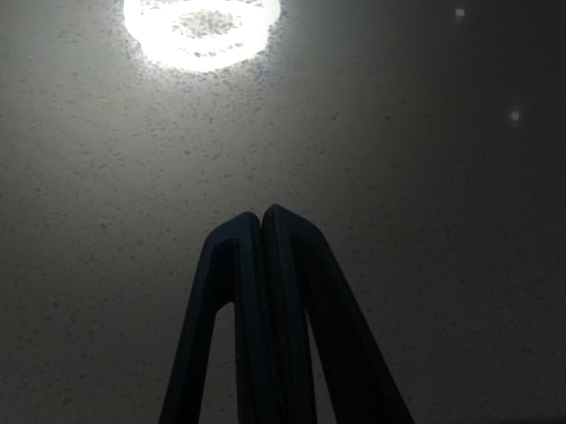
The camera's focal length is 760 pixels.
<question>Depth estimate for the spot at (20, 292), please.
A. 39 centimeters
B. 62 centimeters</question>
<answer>A</answer>
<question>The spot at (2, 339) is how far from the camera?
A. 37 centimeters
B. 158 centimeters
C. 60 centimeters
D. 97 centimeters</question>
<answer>A</answer>
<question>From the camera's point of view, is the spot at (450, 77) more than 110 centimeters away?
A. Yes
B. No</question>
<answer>B</answer>
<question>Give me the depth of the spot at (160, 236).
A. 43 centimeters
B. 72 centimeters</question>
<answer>A</answer>
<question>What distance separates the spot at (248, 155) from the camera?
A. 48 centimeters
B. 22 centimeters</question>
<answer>A</answer>
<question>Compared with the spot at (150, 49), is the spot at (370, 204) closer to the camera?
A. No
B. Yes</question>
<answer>B</answer>
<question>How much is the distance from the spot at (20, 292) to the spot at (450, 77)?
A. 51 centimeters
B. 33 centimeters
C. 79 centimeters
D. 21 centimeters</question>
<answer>B</answer>
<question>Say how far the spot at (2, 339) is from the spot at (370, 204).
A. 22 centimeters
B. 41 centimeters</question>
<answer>A</answer>
